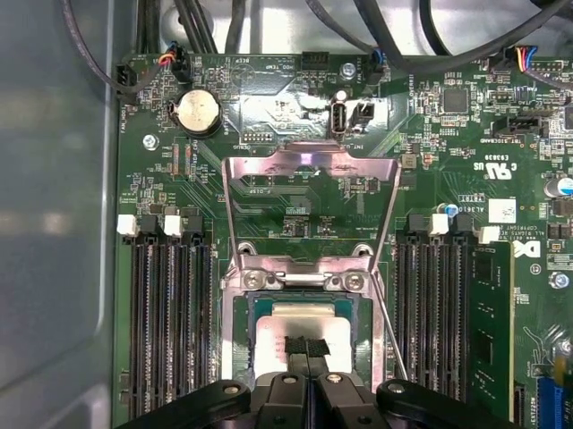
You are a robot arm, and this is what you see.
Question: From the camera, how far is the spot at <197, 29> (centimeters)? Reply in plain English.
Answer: The estimated depth of the spot at <197, 29> from the camera is 18.4 cm.

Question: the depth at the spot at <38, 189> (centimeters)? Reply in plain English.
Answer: The spot at <38, 189> is at a depth of 12.2 cm.

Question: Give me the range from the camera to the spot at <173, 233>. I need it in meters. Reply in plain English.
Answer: From the viewpoint of this photo, the spot at <173, 233> is 0.155 m away.

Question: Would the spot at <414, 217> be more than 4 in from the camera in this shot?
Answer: Yes

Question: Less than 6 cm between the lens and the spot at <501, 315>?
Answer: No

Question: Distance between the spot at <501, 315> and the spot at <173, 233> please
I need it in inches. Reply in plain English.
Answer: A string stretched from the spot at <501, 315> to the spot at <173, 233> would measure 5.5 in.

